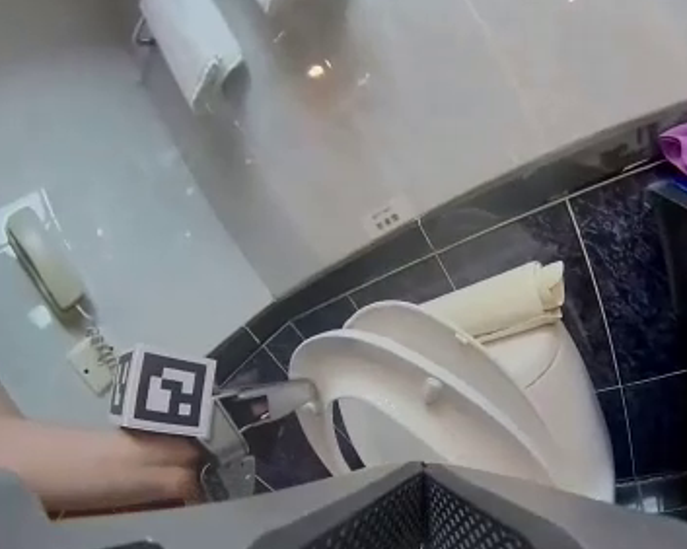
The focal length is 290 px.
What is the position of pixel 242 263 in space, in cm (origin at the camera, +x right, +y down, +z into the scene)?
(-25.9, -3.0, 77.2)

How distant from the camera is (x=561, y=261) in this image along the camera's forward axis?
14.92 inches

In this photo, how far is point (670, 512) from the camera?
11.00 inches

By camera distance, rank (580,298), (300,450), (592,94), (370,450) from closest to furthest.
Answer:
(592,94), (580,298), (370,450), (300,450)

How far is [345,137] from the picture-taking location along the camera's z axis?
1.617ft

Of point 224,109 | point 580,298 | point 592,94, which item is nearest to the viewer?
point 592,94

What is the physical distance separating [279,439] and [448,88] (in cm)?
76.8

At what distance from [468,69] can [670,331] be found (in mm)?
547

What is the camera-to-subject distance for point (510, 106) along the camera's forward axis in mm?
338

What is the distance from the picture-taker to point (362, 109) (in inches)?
17.95

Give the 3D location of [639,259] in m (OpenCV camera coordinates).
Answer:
(0.439, -0.039, 0.304)

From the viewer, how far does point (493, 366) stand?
0.286 metres

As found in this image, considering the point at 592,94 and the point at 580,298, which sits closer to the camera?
the point at 592,94

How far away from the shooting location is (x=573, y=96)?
0.286m

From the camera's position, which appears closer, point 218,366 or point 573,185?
point 573,185

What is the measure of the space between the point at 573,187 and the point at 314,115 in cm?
43.6

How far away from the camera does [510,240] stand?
414 millimetres

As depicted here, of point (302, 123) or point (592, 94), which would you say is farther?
point (302, 123)

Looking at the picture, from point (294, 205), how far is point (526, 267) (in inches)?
17.89

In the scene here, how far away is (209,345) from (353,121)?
0.530 m

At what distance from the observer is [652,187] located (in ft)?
0.849

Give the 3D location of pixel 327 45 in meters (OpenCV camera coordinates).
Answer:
(-0.044, -0.372, 0.438)

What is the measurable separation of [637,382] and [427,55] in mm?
692
